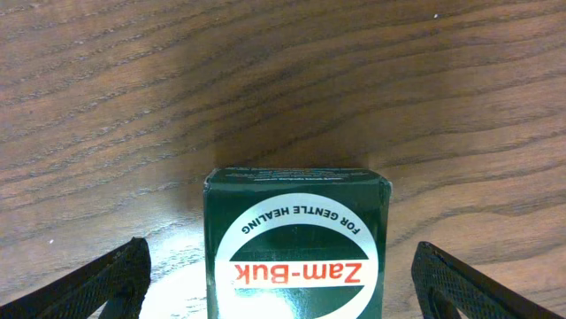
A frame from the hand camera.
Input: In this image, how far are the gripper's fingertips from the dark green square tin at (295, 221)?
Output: approximately 16 millimetres
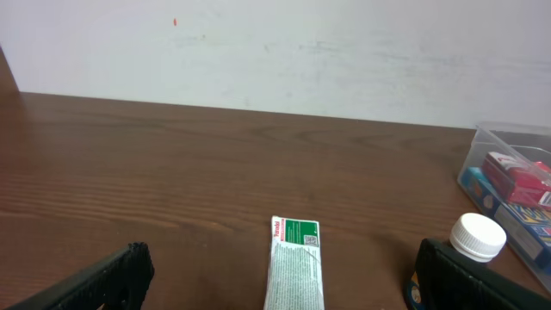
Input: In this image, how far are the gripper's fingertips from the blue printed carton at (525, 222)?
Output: approximately 354 millimetres
